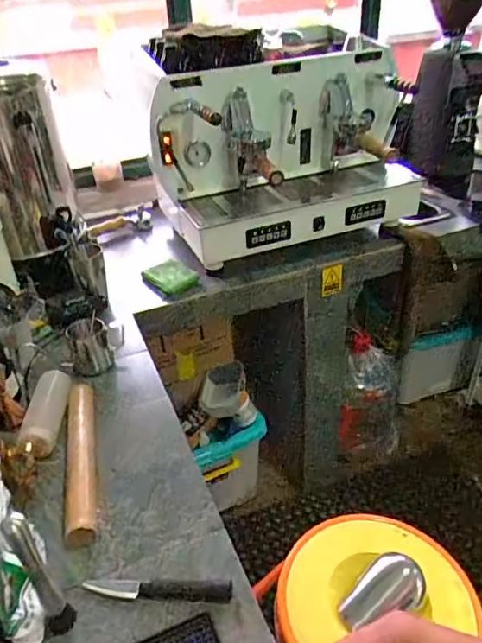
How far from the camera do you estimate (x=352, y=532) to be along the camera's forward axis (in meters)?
0.852

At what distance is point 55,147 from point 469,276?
1.329 m

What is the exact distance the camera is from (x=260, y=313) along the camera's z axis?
56.59 inches

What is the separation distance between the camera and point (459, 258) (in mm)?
1623

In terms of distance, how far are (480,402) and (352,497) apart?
69.7 centimetres

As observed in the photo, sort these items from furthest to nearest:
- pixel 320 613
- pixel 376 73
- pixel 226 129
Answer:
pixel 376 73
pixel 226 129
pixel 320 613

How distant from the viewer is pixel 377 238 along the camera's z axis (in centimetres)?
146.6

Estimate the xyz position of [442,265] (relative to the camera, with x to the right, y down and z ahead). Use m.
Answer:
(0.642, -0.177, 1.622)

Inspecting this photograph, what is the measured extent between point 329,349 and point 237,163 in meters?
0.725

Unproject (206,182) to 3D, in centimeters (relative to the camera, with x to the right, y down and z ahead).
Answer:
(-9.2, -36.5, 134.1)

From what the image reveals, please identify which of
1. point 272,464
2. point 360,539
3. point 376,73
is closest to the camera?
point 360,539

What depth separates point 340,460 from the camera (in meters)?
2.021

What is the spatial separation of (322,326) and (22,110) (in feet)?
3.296

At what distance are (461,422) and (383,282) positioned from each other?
99.8 cm

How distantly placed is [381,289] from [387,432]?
772 mm

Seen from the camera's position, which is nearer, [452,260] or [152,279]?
[152,279]

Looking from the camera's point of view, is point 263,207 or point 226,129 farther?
point 263,207

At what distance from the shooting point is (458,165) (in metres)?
1.848

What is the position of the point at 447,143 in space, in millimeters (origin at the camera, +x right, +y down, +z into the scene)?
(708, -610, 1742)

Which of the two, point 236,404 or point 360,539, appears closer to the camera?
point 360,539

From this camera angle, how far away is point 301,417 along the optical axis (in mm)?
1879

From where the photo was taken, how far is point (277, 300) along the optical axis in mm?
1410

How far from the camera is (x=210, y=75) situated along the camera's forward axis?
46.89 inches
